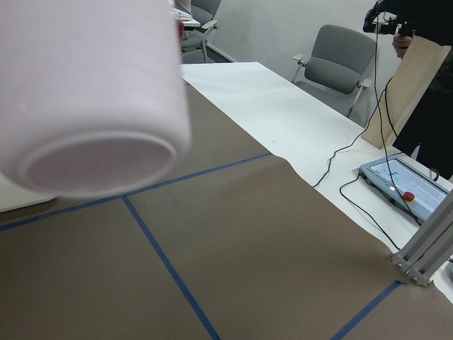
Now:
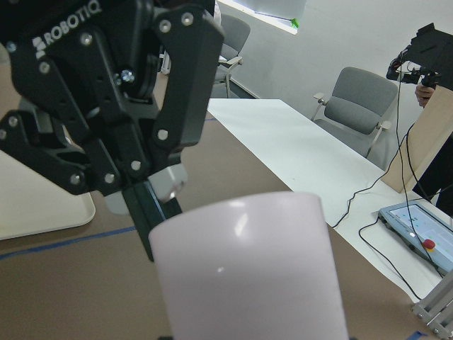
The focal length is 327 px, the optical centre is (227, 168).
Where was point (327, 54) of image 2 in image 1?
[304, 12]
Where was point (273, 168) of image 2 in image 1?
[252, 132]
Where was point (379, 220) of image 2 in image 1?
[359, 177]
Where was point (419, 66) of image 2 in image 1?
[395, 16]
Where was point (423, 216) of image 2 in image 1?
[403, 170]
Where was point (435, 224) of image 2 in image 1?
[414, 176]
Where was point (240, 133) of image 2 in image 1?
[217, 98]
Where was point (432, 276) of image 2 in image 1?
[411, 226]
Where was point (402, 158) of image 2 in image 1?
[381, 113]
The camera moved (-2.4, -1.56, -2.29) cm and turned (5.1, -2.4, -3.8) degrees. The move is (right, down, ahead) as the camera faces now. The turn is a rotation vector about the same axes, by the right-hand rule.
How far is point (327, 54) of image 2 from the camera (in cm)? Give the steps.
Match in image 1: (304, 12)
Lens distortion: small
Corrected for the turn = (304, 12) rotated by (-5.1, 2.4, 3.8) degrees = (325, 50)
Disparity in y = 50 - 54 = -4 px, too small to triangulate
Estimated depth ≈ 289.9 cm
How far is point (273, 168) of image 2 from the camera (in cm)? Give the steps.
Match in image 1: (252, 132)
Lens distortion: small
Corrected for the turn = (252, 132) rotated by (-5.1, 2.4, 3.8) degrees = (267, 163)
Disparity in x = 267 - 273 = -6 px, too small to triangulate
Estimated depth ≈ 114.9 cm
